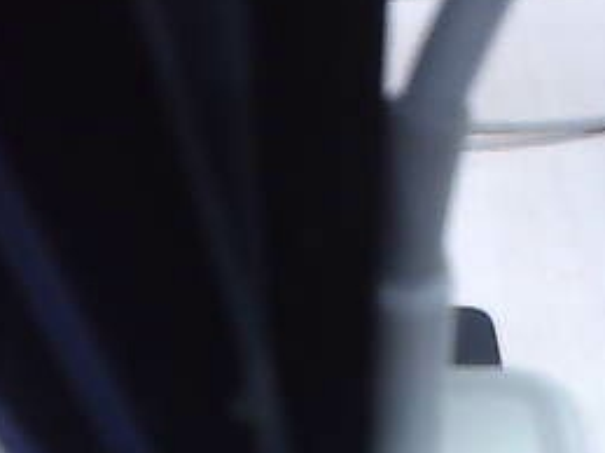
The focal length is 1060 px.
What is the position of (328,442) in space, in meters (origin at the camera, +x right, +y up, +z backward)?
(0.001, -0.013, -0.063)

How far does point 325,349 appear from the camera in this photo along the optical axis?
6.2 centimetres

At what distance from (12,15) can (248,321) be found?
19mm

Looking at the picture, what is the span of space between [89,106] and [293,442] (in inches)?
0.87

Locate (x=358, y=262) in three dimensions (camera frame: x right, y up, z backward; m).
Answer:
(0.003, -0.002, -0.062)

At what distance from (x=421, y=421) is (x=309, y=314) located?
0.041 ft

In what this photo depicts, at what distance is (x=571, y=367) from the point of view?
24.0 cm

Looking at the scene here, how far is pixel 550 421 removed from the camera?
82 mm

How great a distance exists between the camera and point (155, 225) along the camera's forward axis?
0.057m

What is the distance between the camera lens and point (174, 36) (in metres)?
0.057

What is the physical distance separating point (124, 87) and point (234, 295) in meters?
0.012

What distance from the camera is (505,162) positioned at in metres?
0.333

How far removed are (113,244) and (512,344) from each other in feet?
0.672

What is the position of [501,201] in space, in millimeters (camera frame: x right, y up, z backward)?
(59, 7, -311)

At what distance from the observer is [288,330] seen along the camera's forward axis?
2.37 inches

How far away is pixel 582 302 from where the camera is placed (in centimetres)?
26.2

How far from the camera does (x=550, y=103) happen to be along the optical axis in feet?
1.204
